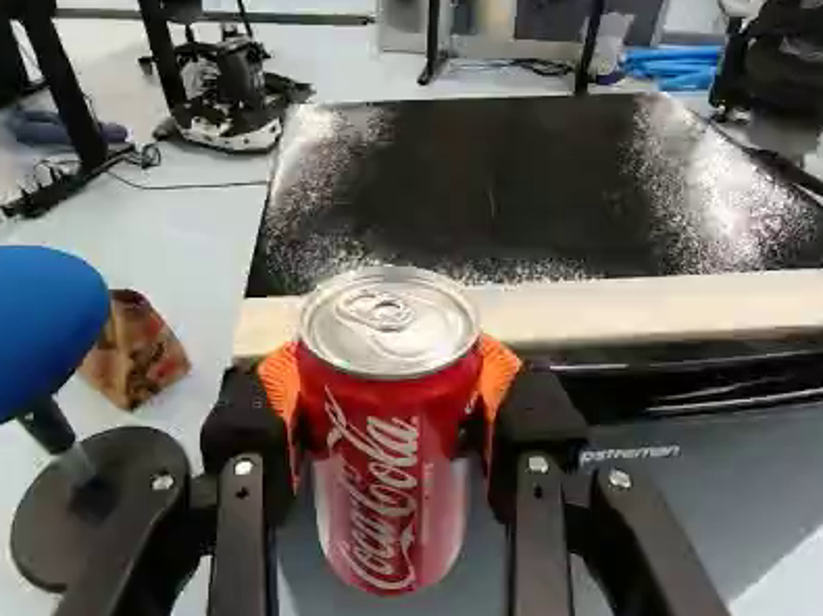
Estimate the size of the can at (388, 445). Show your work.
Physical span ~ 12.2 cm
Endpoints: (388, 267), (388, 594)
Span in pixels = 594 - 267 = 327 px
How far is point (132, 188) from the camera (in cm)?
197.0
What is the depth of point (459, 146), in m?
0.504
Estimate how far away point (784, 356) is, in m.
0.290
